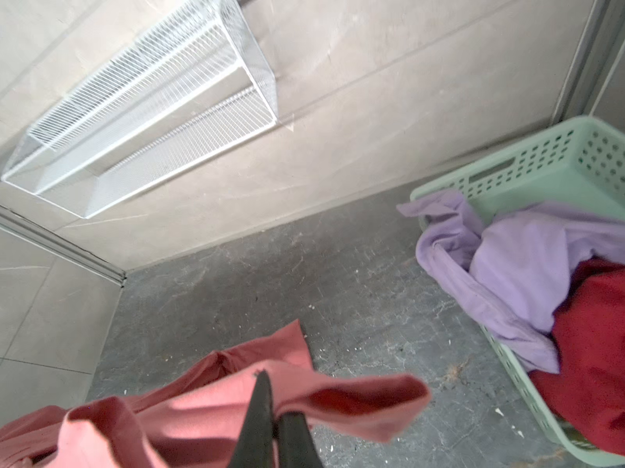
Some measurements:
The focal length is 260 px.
### Pixel (x=9, y=325) and pixel (x=415, y=66): which one is nearer to the camera?
pixel (x=415, y=66)

### Pixel (x=213, y=206) and pixel (x=441, y=396): which one is nearer to the camera?
pixel (x=441, y=396)

### Pixel (x=493, y=103) and pixel (x=51, y=210): which one is nearer to the camera?
pixel (x=493, y=103)

### Give me the range from the camera to pixel (x=48, y=93). Measure in centimetres. Leave out the unit.
38.3

### How far apart are pixel (x=493, y=103) and pixel (x=48, y=93) in real space, point to point, in centimetres? Leave out the unit.
75.6

### How far off is pixel (x=9, y=325) from pixel (x=441, y=396), in centimetres? Leave out the unit.
92.9

